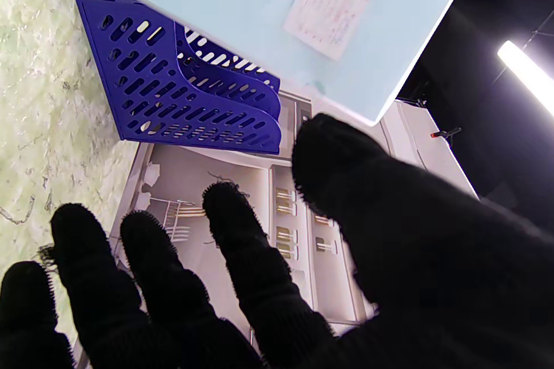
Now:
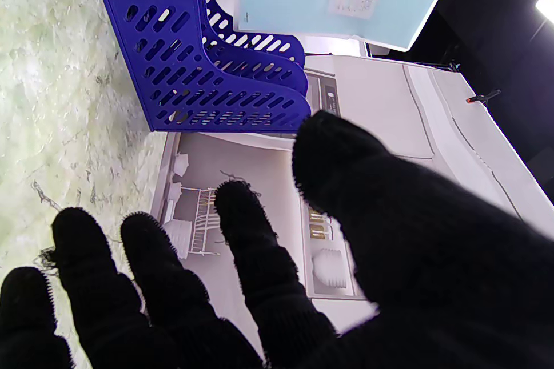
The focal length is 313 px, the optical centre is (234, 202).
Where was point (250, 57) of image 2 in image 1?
[226, 77]
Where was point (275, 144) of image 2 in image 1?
[249, 161]
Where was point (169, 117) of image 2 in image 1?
[140, 128]
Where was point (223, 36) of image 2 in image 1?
[200, 54]
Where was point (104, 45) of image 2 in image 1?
[75, 52]
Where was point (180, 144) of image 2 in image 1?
[152, 154]
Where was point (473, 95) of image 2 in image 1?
[437, 130]
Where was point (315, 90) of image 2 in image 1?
[291, 113]
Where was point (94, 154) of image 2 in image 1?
[54, 160]
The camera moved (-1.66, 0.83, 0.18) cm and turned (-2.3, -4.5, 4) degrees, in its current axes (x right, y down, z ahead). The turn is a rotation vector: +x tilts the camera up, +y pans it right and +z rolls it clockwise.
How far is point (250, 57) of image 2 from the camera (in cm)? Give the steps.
Same point in image 1: (226, 77)
Lens distortion: small
Corrected for the turn = (226, 77) rotated by (2.3, 4.5, -4) degrees = (241, 62)
Parallax in x = 241 - 250 = -9 px, too small to triangulate
Estimated depth: about 56.1 cm
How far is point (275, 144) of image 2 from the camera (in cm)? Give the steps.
Same point in image 1: (249, 161)
Lens distortion: small
Corrected for the turn = (249, 161) rotated by (2.3, 4.5, -4) degrees = (271, 146)
Parallax in x = 271 - 275 = -4 px, too small to triangulate
Estimated depth: about 99.3 cm
